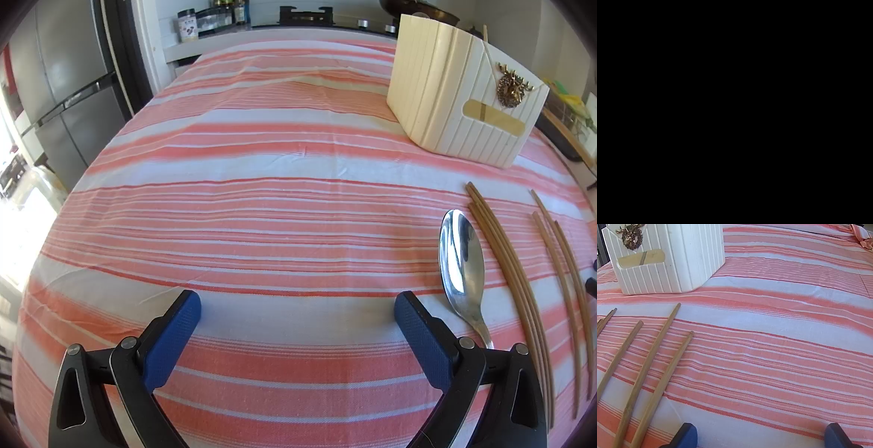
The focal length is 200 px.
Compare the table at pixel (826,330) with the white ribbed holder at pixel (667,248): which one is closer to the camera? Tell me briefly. the table
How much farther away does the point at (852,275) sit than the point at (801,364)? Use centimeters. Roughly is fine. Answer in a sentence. I'd say 12cm.
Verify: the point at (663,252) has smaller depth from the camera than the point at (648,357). no
